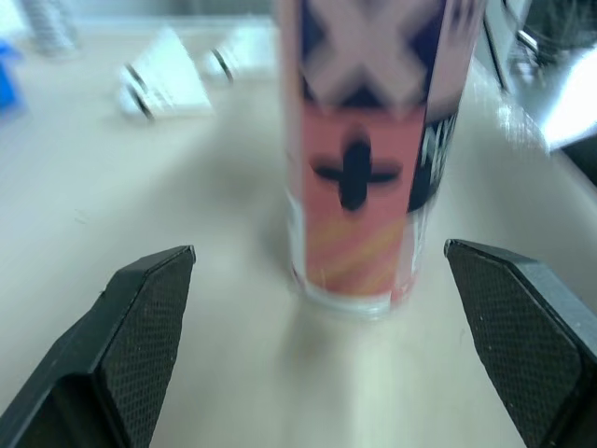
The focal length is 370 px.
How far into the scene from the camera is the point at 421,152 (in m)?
0.12

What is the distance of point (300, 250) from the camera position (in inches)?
6.24

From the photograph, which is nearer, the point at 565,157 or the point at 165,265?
the point at 165,265

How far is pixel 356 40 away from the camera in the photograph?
0.317ft

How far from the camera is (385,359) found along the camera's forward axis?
0.479 ft

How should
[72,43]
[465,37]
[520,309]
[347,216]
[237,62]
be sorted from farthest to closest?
[72,43] > [237,62] > [347,216] > [465,37] > [520,309]

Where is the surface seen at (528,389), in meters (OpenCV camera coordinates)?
(0.042, 0.031, 0.067)

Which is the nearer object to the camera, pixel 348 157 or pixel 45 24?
pixel 348 157

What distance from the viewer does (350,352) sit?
14.9cm

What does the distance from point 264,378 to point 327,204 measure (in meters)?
0.07

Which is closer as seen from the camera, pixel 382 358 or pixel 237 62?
pixel 382 358

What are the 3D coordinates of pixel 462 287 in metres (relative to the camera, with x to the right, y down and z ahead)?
(0.041, 0.017, 0.092)

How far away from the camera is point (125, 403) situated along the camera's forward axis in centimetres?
6.1

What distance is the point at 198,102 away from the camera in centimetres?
34.9

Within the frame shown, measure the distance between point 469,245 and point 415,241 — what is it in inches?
2.34

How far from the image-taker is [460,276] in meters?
0.09

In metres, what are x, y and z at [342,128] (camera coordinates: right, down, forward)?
(0.013, -0.029, 0.111)

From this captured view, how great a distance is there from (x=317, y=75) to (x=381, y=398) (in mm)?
114

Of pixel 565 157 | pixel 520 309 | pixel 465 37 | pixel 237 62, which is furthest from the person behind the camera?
pixel 237 62

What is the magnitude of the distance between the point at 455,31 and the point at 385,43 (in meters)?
0.02

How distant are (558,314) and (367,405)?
3.52 inches

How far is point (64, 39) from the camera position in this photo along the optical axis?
1.703ft

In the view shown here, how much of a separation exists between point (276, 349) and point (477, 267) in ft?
0.31
